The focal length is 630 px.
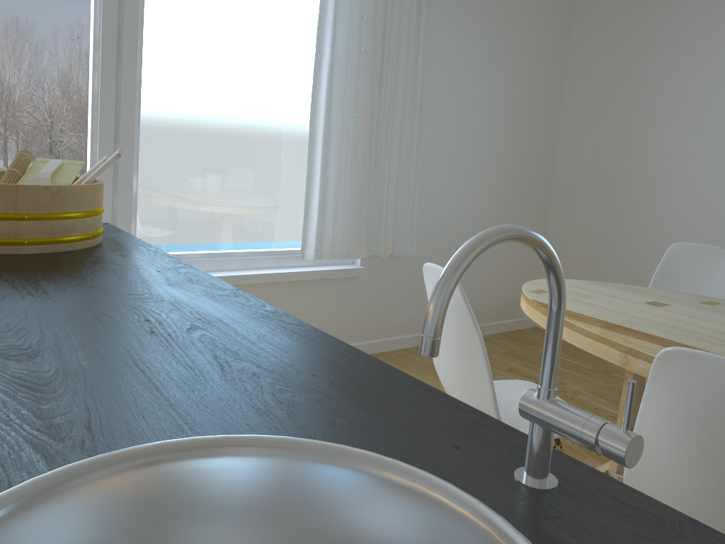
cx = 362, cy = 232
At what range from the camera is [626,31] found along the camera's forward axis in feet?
13.5

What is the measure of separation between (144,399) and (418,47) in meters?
3.24

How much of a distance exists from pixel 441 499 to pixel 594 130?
4.21 metres

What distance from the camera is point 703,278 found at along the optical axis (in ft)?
9.68

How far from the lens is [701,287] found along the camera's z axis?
295cm

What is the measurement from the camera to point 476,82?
397 cm

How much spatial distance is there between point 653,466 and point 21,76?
2.60m

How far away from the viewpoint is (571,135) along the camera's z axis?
4452 millimetres

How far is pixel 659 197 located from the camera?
13.0ft

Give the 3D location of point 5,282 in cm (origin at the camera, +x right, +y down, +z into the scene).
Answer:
(-58, 8, 101)

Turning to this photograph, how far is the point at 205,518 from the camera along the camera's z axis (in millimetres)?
525

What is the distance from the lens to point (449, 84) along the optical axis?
3829mm

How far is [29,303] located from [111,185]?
2011 mm

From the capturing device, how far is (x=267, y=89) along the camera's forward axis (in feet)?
10.5

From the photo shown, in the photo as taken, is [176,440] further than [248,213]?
No

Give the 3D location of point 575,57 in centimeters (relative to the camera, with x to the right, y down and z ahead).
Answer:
(150, -123, 442)

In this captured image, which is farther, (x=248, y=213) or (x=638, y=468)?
(x=248, y=213)

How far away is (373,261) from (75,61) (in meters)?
1.87

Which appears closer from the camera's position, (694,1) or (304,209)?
(304,209)

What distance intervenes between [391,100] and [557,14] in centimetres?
165

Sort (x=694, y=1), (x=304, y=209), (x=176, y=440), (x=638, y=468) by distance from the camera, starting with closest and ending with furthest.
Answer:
(x=176, y=440) < (x=638, y=468) < (x=304, y=209) < (x=694, y=1)

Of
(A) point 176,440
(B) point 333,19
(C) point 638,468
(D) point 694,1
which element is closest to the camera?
(A) point 176,440

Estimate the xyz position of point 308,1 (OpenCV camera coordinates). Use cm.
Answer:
(-28, -121, 327)
